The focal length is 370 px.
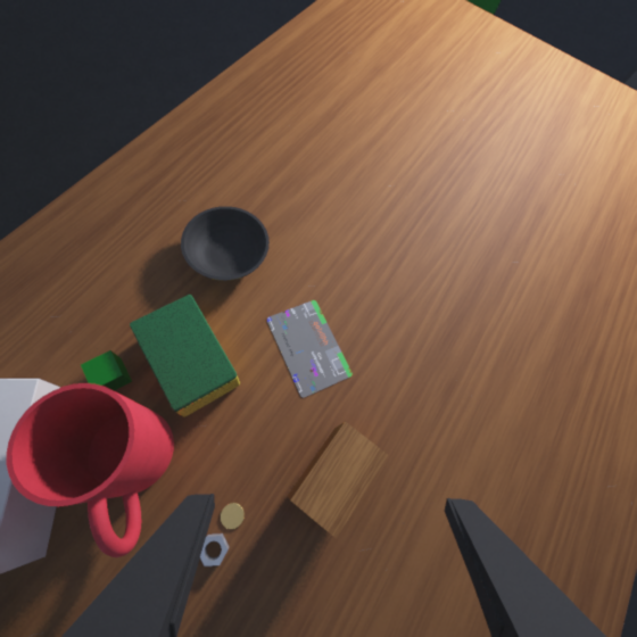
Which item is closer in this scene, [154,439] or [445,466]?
[154,439]

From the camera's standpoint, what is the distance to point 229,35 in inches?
58.55

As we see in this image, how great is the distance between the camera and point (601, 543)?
33.0 centimetres

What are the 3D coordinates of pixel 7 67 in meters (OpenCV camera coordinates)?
(-1.068, -0.861, 1.284)

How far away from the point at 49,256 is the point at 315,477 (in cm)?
32.8

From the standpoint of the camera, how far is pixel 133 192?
0.404 meters

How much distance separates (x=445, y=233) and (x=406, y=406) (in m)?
0.210

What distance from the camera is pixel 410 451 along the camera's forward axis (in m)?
0.339

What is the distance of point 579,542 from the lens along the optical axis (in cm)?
32.8

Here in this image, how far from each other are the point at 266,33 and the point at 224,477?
177.3 cm

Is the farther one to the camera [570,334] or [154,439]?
[570,334]

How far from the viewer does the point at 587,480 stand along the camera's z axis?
1.144 feet

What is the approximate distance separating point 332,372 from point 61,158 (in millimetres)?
1282

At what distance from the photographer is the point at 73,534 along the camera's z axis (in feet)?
0.934

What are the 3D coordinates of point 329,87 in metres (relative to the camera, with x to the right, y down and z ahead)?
(0.015, -0.312, 0.505)

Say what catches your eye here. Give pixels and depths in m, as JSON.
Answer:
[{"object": "coin", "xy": [232, 515], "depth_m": 0.300}, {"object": "sponge", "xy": [184, 355], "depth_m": 0.308}, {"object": "block", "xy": [337, 478], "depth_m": 0.276}, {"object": "card", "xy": [308, 348], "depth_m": 0.362}, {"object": "bowl", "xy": [224, 242], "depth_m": 0.391}, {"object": "mug", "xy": [87, 453], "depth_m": 0.300}]

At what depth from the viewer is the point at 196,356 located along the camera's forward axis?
0.309 m

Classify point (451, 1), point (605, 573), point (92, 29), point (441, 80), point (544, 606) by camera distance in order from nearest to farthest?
1. point (544, 606)
2. point (605, 573)
3. point (441, 80)
4. point (451, 1)
5. point (92, 29)
